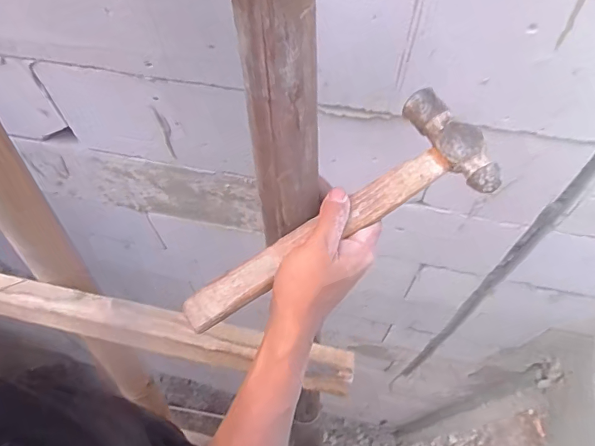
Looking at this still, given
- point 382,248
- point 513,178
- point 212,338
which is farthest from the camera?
point 382,248

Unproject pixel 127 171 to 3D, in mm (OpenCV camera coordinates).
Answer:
(-319, -96, 819)

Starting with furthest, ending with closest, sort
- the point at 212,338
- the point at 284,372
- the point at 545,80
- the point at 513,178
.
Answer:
the point at 513,178
the point at 212,338
the point at 545,80
the point at 284,372

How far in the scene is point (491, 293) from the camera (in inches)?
37.22

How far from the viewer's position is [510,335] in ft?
3.689

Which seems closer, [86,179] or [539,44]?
[539,44]

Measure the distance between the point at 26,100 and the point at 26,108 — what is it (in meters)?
0.021

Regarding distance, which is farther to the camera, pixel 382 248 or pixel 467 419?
pixel 467 419

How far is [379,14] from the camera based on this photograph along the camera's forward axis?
1.459 ft

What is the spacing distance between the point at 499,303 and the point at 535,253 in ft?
0.742

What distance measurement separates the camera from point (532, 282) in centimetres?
86.0

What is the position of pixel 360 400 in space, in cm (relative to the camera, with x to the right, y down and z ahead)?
(30.4, 86.6, 220.5)

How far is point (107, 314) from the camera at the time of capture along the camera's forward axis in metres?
0.561

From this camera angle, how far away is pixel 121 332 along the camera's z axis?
0.560 metres

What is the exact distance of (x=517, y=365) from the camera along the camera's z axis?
1.293 meters

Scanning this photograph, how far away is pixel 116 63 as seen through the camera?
584 mm

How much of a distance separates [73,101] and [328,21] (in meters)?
0.431

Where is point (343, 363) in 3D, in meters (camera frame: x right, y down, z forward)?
(0.052, 0.163, 0.520)

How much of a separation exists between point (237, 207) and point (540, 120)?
52.3 cm

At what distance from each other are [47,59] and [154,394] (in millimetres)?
601

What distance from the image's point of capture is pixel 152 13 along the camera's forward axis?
504 millimetres

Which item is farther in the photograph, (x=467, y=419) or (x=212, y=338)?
(x=467, y=419)

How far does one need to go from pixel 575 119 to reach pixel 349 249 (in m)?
0.324
